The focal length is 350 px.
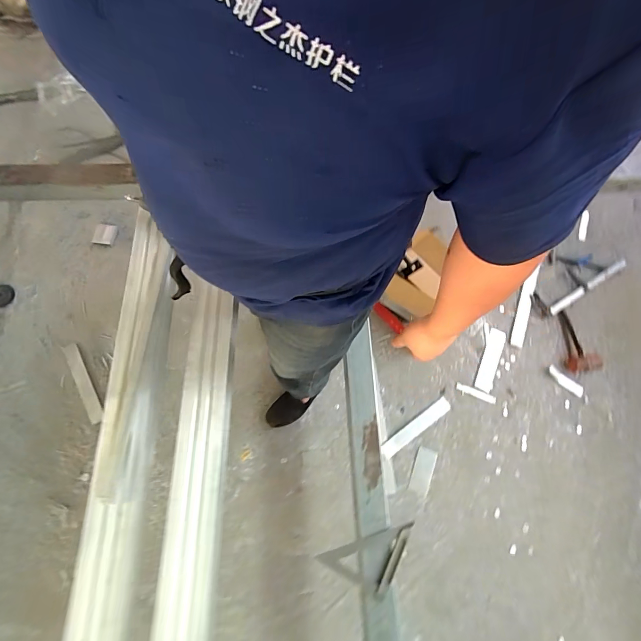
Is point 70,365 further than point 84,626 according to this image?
Yes

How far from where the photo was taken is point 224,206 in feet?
0.827

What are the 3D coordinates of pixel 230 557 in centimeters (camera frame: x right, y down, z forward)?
(-30.0, 79.2, 117.4)

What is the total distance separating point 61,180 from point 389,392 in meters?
1.309

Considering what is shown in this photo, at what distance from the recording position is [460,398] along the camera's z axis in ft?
4.445

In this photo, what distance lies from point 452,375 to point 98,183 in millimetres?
1405

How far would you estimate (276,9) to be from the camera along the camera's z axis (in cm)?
13.9

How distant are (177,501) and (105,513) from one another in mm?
156

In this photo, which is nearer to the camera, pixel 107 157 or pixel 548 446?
pixel 548 446

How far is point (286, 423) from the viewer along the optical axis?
129.8 centimetres

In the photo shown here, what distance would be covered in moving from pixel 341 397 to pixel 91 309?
3.551 feet

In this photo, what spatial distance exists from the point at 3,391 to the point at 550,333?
2.175m

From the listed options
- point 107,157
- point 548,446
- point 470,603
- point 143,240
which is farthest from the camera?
point 107,157

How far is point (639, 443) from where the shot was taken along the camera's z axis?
4.472ft

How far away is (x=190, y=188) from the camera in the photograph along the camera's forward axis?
25.5 cm

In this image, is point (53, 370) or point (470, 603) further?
point (53, 370)

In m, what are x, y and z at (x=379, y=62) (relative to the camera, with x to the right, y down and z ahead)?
(0.023, -0.099, 0.135)

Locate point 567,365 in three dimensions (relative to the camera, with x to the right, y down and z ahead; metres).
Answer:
(0.977, 0.178, 1.390)

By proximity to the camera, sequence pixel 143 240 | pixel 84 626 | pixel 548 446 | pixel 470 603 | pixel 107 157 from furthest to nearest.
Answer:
pixel 107 157
pixel 548 446
pixel 470 603
pixel 143 240
pixel 84 626

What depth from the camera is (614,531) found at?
4.197ft

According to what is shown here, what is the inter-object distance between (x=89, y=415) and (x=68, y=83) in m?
1.698

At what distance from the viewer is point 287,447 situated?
128.0cm

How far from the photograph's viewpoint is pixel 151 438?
0.828m
